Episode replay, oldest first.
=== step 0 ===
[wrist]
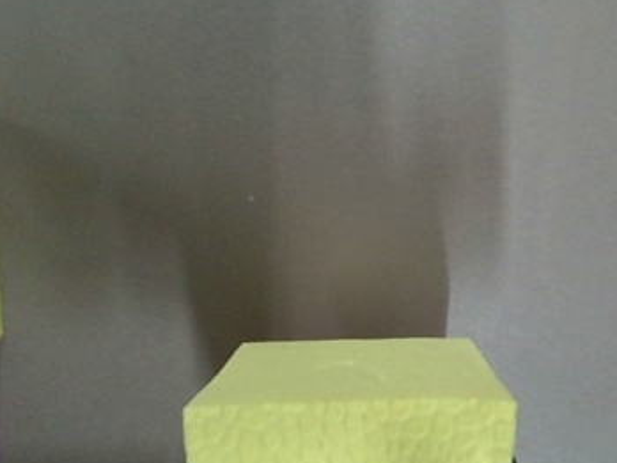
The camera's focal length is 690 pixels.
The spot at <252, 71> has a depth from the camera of 185mm.
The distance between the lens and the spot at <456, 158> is 188mm.
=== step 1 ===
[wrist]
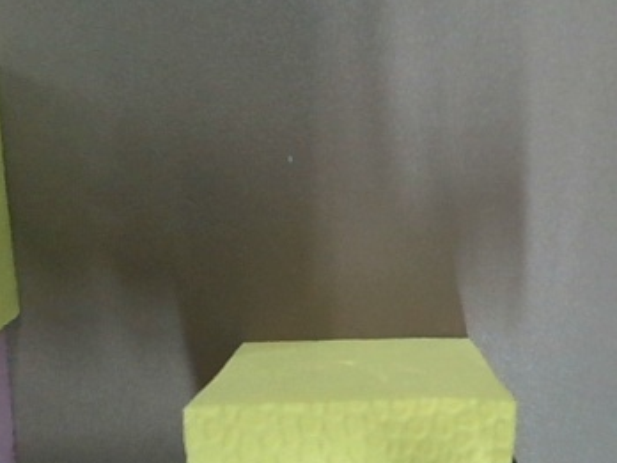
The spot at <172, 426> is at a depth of 190mm.
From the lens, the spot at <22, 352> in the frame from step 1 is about 188mm away.
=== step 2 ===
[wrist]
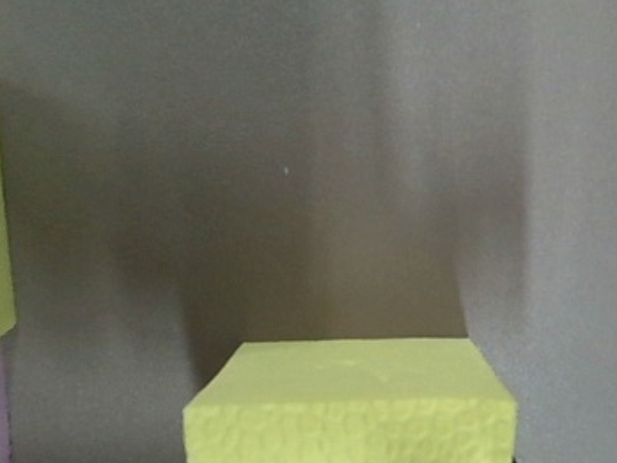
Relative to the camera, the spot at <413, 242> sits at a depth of 176mm.
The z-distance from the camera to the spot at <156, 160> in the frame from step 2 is 175mm.
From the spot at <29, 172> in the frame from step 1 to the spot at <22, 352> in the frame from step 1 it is 47mm.
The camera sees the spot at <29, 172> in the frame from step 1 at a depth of 177mm.
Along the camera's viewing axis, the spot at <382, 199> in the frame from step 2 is 174mm out.
